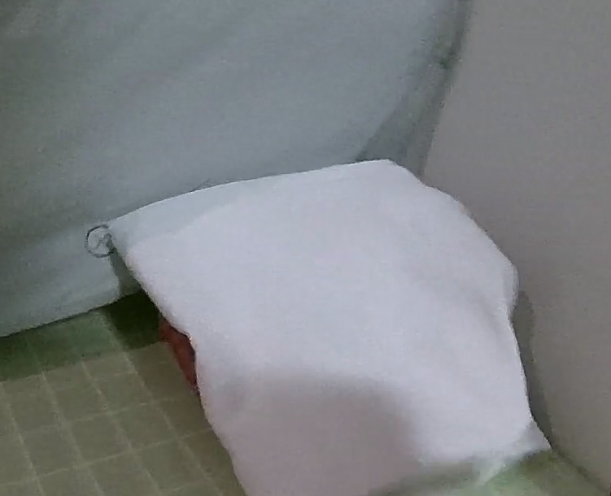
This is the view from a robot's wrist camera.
Camera distance of the point at column 585, row 131 in millimeters?
Answer:
about 398 mm
Checking: how far is the spot near column 28, row 55 from my camera right now in millimeters?
Answer:
about 373 mm
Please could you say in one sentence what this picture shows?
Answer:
A white cloth is draped over something reddish-brown on a green tiled surface, with a grey-blue surface behind it and a plain pale surface to the right.
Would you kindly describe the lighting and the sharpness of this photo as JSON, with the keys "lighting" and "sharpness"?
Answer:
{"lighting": "dim, with soft shadows", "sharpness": "somewhat soft and grainy"}
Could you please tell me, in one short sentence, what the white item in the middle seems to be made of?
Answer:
It seems to be made of soft white fabric.
